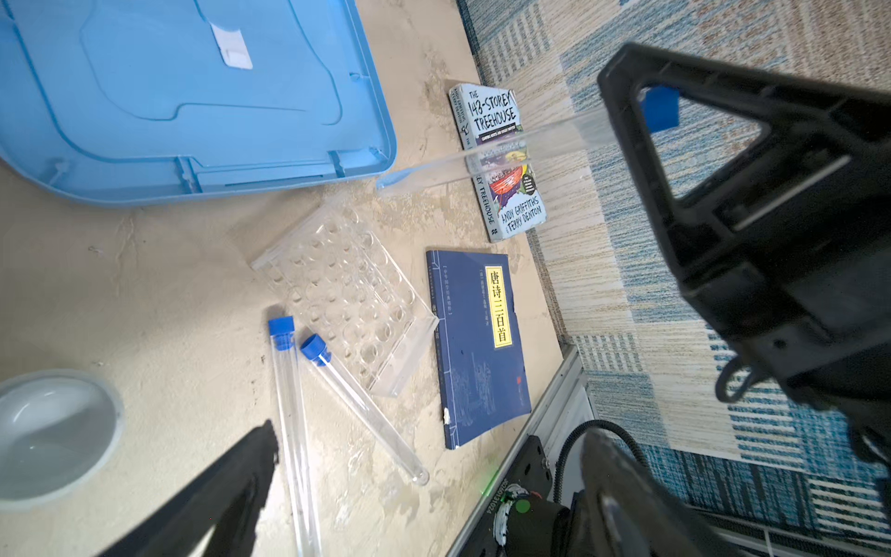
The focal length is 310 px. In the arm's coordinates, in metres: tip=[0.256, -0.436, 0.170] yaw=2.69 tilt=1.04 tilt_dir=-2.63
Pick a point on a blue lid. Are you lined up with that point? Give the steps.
Blue lid: at (184, 99)
Where the gripper would land, going straight down: (254, 414)
Error right in the image ≈ -0.072 m
Error up in the image ≈ 0.175 m
Image right, in the arm's axes = (cos(yaw), sin(yaw)) = (cos(2.69), sin(2.69)) = (-0.900, 0.436)
Image up, in the arm's axes = (-sin(yaw), cos(yaw)) = (-0.436, -0.900)
Move = error right × image right + error up × image up = -0.072 × (-0.900, 0.436) + 0.175 × (-0.436, -0.900) = (-0.011, -0.189) m
New position = tip + move = (0.256, -0.436) + (-0.011, -0.189) = (0.245, -0.625) m
Length of the move = √((-0.011)² + (-0.189)²) = 0.189 m
Lined up (within 0.02 m)? 0.189 ≥ 0.02, so no
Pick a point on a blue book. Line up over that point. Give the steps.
Blue book: at (484, 389)
Where the gripper would land, going straight down: (254, 414)
Error right in the image ≈ 0.226 m
Error up in the image ≈ 0.008 m
Image right, in the arm's axes = (cos(yaw), sin(yaw)) = (cos(2.69), sin(2.69)) = (-0.900, 0.436)
Image up, in the arm's axes = (-sin(yaw), cos(yaw)) = (-0.436, -0.900)
Move = error right × image right + error up × image up = 0.226 × (-0.900, 0.436) + 0.008 × (-0.436, -0.900) = (-0.207, 0.091) m
New position = tip + move = (0.256, -0.436) + (-0.207, 0.091) = (0.049, -0.345) m
Length of the move = √((-0.207)² + 0.091²) = 0.226 m
Lined up already (within 0.02 m)? 0.226 ≥ 0.02, so no
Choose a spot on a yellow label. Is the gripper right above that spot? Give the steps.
Yellow label: at (493, 271)
Where the gripper would land, going straight down: (254, 414)
Error right in the image ≈ 0.243 m
Error up in the image ≈ 0.136 m
Image right, in the arm's axes = (cos(yaw), sin(yaw)) = (cos(2.69), sin(2.69)) = (-0.900, 0.436)
Image up, in the arm's axes = (-sin(yaw), cos(yaw)) = (-0.436, -0.900)
Move = error right × image right + error up × image up = 0.243 × (-0.900, 0.436) + 0.136 × (-0.436, -0.900) = (-0.278, -0.016) m
New position = tip + move = (0.256, -0.436) + (-0.278, -0.016) = (-0.022, -0.452) m
Length of the move = √((-0.278)² + (-0.016)²) = 0.278 m
Lined up (within 0.02 m)? 0.278 ≥ 0.02, so no
